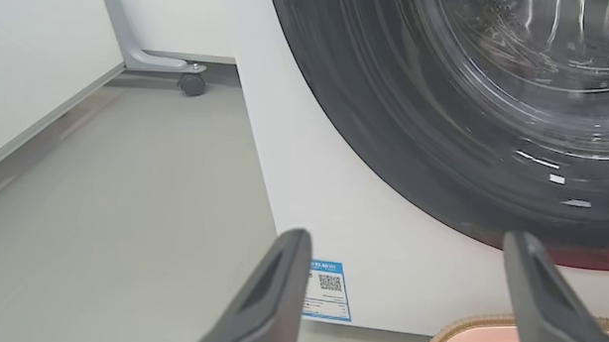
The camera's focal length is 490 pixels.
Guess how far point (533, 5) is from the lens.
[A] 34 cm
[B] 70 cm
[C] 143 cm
A
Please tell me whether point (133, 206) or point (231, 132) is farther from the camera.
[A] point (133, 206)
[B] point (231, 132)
B
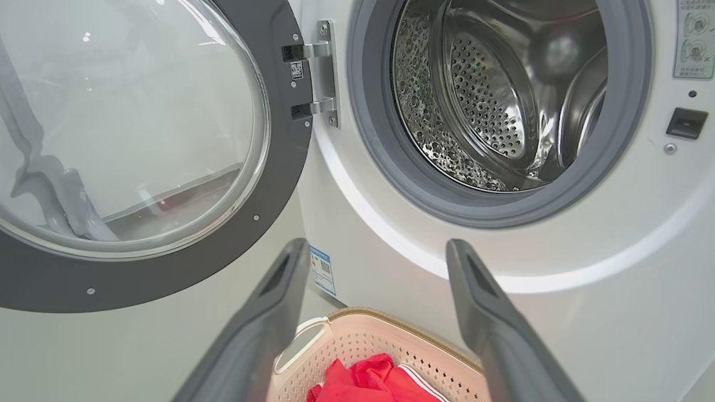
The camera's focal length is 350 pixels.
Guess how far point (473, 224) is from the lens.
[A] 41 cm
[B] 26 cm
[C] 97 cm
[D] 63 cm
A
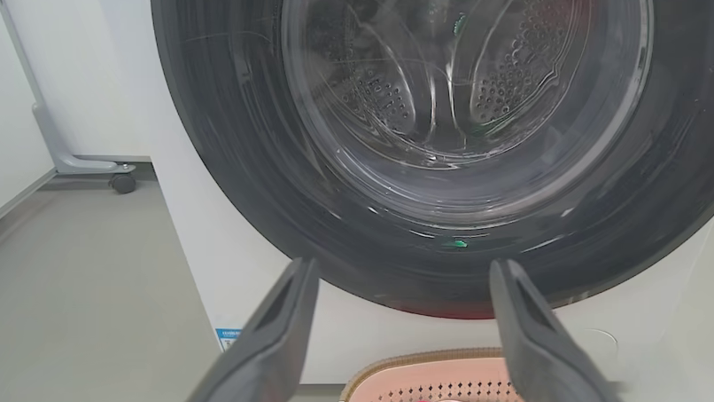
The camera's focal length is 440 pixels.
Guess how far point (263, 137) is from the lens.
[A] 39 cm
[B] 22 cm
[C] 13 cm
A
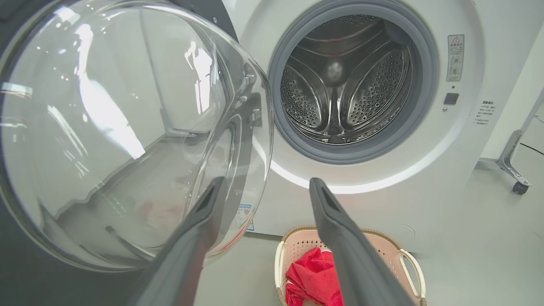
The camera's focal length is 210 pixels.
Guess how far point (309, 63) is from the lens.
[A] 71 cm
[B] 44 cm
A
